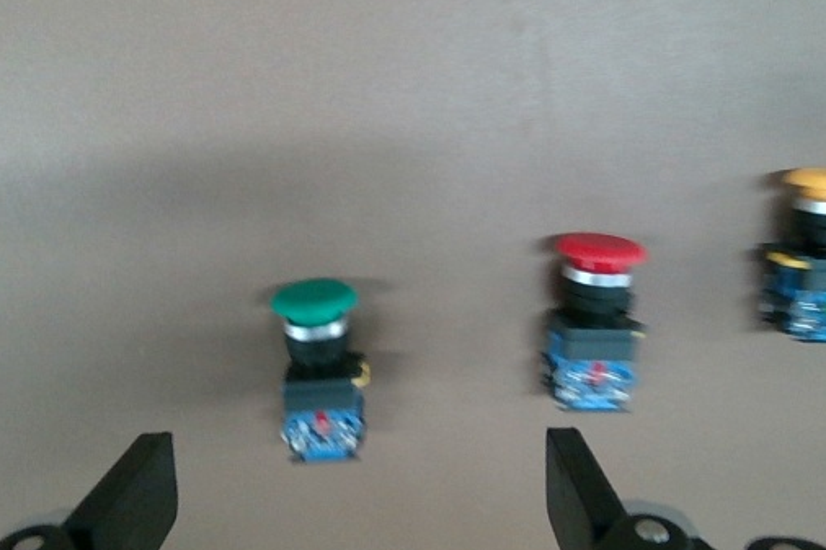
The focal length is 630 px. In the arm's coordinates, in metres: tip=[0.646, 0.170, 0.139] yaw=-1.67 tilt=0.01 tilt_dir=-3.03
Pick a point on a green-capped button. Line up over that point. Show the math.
Green-capped button: at (312, 302)
Where the gripper would land: (376, 299)
Gap right in the image ~ -0.027 m
Gap up in the image ~ 0.006 m
Image right, in the arm's axes = (cos(yaw), sin(yaw)) = (cos(-1.67), sin(-1.67)) = (-0.099, -0.995)
Image up, in the arm's axes = (-sin(yaw), cos(yaw)) = (0.995, -0.099)
Move = gap right * image right + gap up * image up = -0.027 * (-0.099, -0.995) + 0.006 * (0.995, -0.099) = (0.009, 0.026) m
Goal = tip + move = (0.646, 0.170) + (0.009, 0.026) = (0.655, 0.196) m
Length of the move = sqrt(0.009**2 + 0.026**2) = 0.028 m
Lined up already (within 0.02 m)? 0.028 >= 0.02, so no
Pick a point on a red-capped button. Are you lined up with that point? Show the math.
Red-capped button: at (599, 253)
Where the gripper would land: (376, 299)
Gap right in the image ~ 0.099 m
Gap up in the image ~ 0.026 m
Image right, in the arm's axes = (cos(yaw), sin(yaw)) = (cos(-1.67), sin(-1.67)) = (-0.099, -0.995)
Image up, in the arm's axes = (-sin(yaw), cos(yaw)) = (0.995, -0.099)
Move = gap right * image right + gap up * image up = 0.099 * (-0.099, -0.995) + 0.026 * (0.995, -0.099) = (0.016, -0.101) m
Goal = tip + move = (0.646, 0.170) + (0.016, -0.101) = (0.662, 0.069) m
Length of the move = sqrt(0.016**2 + (-0.101)**2) = 0.102 m
Lined up (within 0.02 m)? 0.102 >= 0.02, so no
